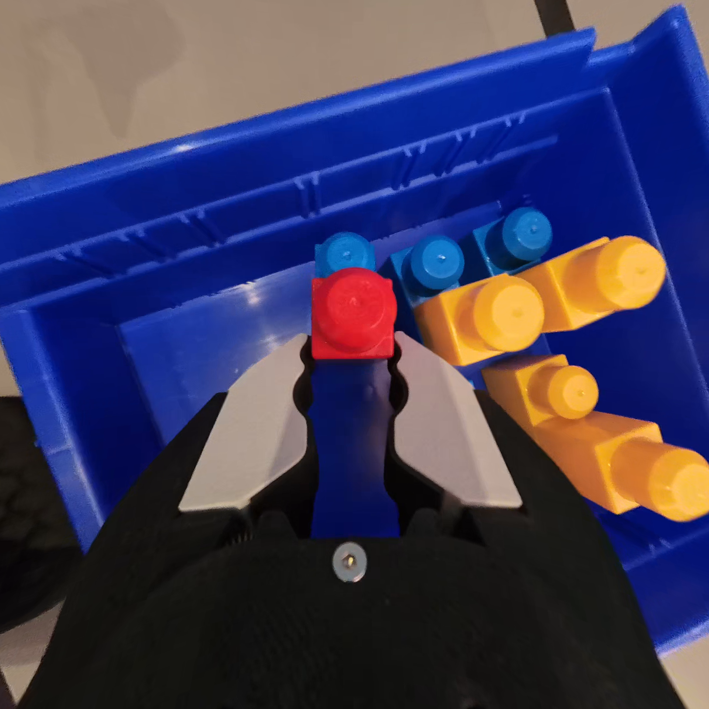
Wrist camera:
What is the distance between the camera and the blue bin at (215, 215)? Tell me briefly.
The depth at the blue bin at (215, 215) is 12 cm.

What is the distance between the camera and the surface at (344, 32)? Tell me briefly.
The depth at the surface at (344, 32) is 20 cm.

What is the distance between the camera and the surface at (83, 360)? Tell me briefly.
The depth at the surface at (83, 360) is 15 cm.

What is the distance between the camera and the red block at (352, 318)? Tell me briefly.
The depth at the red block at (352, 318) is 10 cm.

